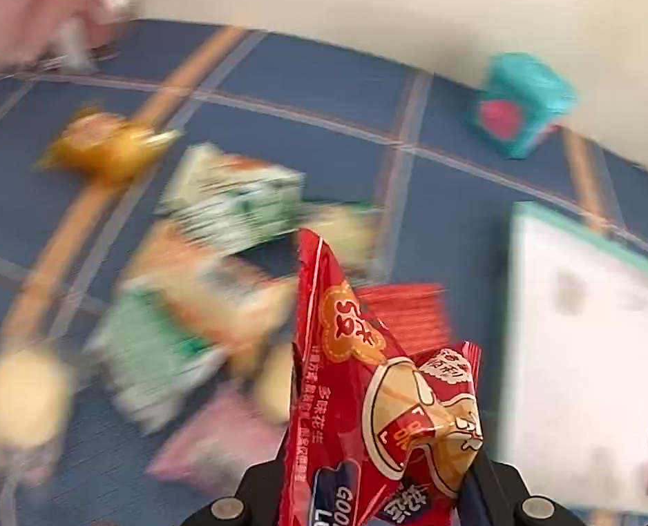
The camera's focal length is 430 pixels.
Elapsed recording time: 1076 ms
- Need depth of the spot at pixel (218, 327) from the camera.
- Around 233 millimeters.
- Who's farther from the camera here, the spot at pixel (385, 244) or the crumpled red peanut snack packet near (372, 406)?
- The spot at pixel (385, 244).
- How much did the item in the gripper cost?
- The photo can't tell us that.
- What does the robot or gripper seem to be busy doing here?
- Picking up or moving packaged items.
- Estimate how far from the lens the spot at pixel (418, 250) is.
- Around 311 millimeters.
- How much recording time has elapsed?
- 1076 ms
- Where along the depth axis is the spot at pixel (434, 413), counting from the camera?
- Around 87 millimeters.
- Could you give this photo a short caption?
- A gripper holds a shiny red packet above a blue checked cloth scattered with other packets.
